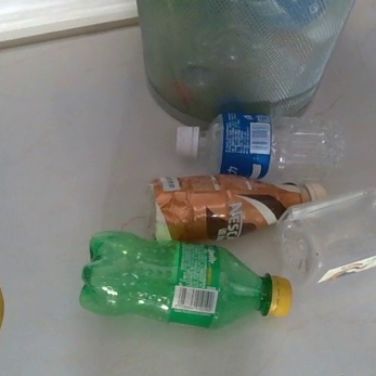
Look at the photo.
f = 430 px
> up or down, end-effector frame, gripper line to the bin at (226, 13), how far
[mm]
Up by 7 mm
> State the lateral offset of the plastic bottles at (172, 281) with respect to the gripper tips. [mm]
Left by 17 mm
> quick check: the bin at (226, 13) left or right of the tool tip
Right
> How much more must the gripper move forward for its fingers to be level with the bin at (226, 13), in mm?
285 mm
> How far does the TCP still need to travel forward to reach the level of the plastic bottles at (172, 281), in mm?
157 mm
